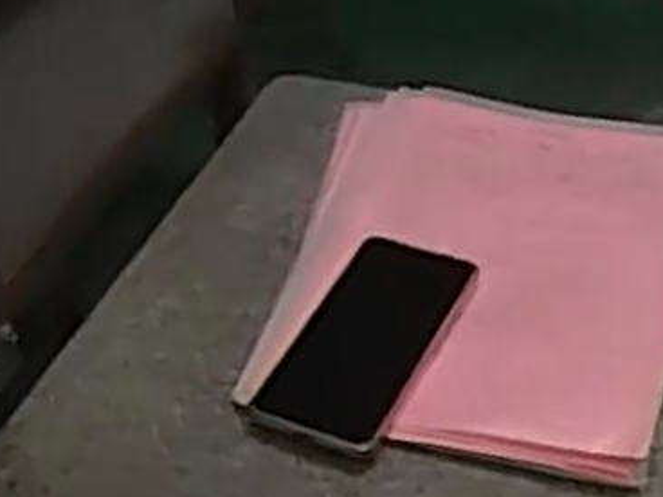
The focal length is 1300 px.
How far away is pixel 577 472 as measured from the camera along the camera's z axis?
69.8 centimetres

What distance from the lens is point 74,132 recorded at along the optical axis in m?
0.776

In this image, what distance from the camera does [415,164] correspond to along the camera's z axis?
90.4 cm

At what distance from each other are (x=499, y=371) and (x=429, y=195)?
0.494 feet

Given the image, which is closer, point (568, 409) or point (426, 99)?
point (568, 409)

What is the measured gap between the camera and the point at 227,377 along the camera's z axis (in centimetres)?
77.5

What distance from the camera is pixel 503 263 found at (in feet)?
2.715

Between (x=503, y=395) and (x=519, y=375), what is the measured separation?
0.063 ft

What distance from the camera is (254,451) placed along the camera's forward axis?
72.5 centimetres

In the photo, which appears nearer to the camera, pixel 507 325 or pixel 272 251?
pixel 507 325

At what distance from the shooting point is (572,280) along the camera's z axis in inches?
31.60

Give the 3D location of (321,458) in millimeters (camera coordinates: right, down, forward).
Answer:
(-6, 115, 716)

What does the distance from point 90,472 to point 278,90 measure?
0.418m

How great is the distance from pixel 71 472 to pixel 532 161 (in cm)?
38.4

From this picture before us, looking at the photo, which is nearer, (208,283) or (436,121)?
(208,283)

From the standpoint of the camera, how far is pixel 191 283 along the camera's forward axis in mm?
834

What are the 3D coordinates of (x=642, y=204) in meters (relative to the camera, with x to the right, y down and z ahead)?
(0.198, -0.028, 0.850)

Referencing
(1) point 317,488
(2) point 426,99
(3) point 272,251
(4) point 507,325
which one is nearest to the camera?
(1) point 317,488

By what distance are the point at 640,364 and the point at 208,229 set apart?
0.307 m

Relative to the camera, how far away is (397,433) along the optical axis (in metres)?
0.723

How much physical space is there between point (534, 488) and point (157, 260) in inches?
11.65

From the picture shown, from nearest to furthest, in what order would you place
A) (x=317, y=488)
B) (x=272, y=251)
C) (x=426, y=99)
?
(x=317, y=488) → (x=272, y=251) → (x=426, y=99)

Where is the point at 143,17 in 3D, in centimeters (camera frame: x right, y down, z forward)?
(-12.3, -15.2, 84.7)
